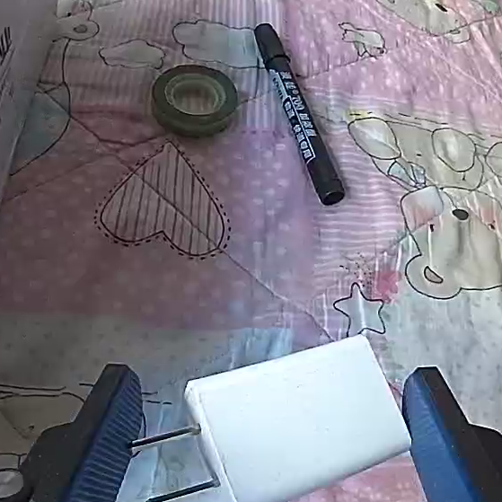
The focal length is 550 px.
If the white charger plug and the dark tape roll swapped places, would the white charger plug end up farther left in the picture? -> yes
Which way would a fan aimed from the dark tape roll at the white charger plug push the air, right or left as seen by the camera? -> right
